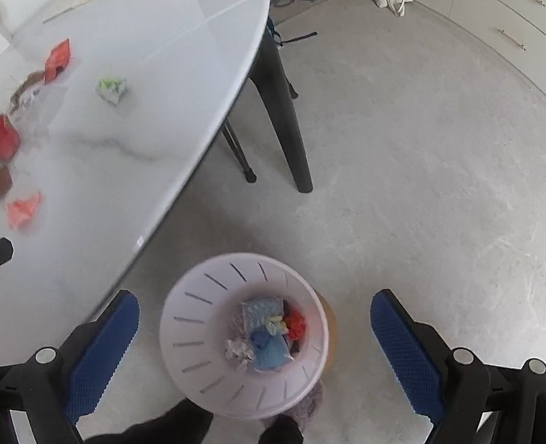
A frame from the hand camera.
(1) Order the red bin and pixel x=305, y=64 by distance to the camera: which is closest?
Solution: Red bin not found
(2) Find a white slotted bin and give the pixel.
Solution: x=244, y=334
